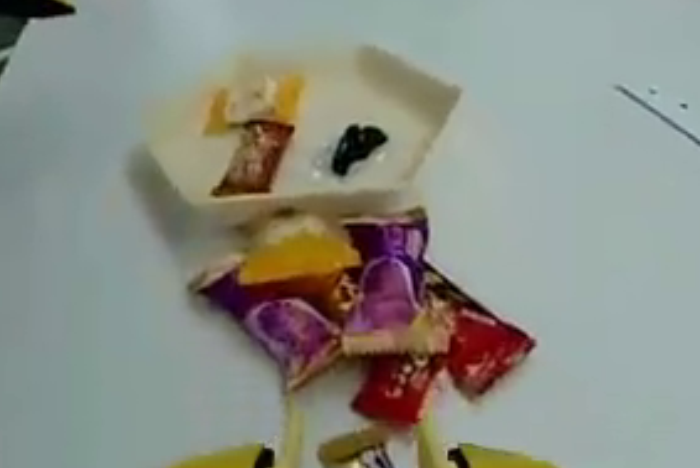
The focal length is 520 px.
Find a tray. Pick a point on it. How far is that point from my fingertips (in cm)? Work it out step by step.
Where the fingertips would meet: pixel (410, 439), depth: about 12.8 cm
Tray: pixel (364, 85), depth: about 40.7 cm
Forward = object depth - fingertip depth = 40.7 - 12.8 = 27.9 cm
Right of the fingertips: about -1.3 cm
Down from the fingertips: about -16.7 cm
Total distance = sqrt(forward^2 + right^2 + down^2) = sqrt(27.9^2 + (-1.3)^2 + (-16.7)^2) = 32.5 cm
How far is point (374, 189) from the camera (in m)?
0.26
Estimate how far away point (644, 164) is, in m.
0.34
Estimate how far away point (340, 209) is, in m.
0.27
